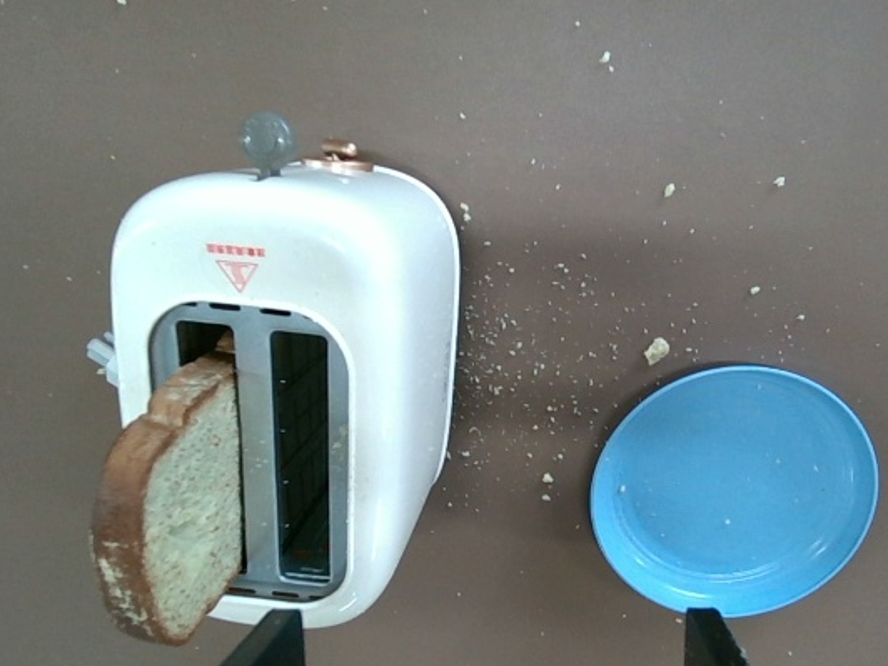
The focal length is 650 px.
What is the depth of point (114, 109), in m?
0.397
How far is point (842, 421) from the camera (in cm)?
43.3
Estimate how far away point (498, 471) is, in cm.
47.5
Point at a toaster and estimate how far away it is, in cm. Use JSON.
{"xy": [322, 257], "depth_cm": 26.3}
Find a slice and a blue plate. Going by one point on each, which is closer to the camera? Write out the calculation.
Slice: pixel (167, 528), depth ≈ 24.9 cm
Blue plate: pixel (735, 486), depth ≈ 46.7 cm
Comparison: 24.9 < 46.7
Closer to the camera: slice
